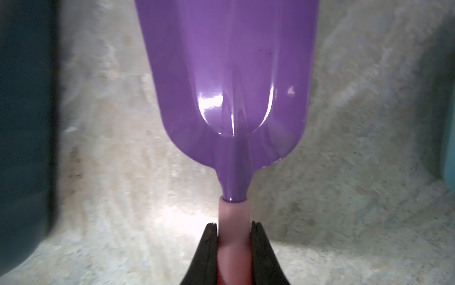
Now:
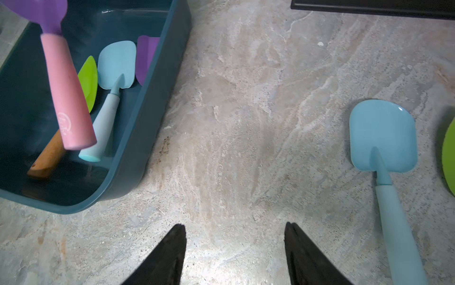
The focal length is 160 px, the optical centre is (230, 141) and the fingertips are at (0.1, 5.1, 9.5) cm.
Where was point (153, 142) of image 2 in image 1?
[51, 161]
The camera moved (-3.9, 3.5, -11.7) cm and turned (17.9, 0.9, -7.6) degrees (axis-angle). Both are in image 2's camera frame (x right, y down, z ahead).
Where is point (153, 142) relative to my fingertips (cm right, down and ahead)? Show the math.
Same point in image 1: (51, 161)
Lens distortion: small
With the camera's turn undone = (51, 161) rotated by (-17.9, -0.9, 7.6) degrees = (28, 189)
Disparity in x = 28 - 153 = -125 px
Pixels from centre = 28 - 230 = -202 px
Depth = (focal length · move right - pixels from centre · move ahead) / disparity = (160 · (-3.9) - (-202) · (-11.7)) / (-125) = (-624 - 2363.4) / (-125) = -2987.4 / (-125) = 23.9 cm
Right of the camera = (x - centre x) · depth / focal length = (153 - 230) · 23.9 / 160 = -11.5 cm
Down from the camera = (y - centre y) · depth / focal length = (142 - 141) · 23.9 / 160 = 0.1 cm
From the fingertips = (right, down, depth) - fingertips = (-11.5, 0.1, 23.9) - (0.1, 5.1, 9.5) = (-11.6, -5.0, 14.4) cm
Between the fingers? no
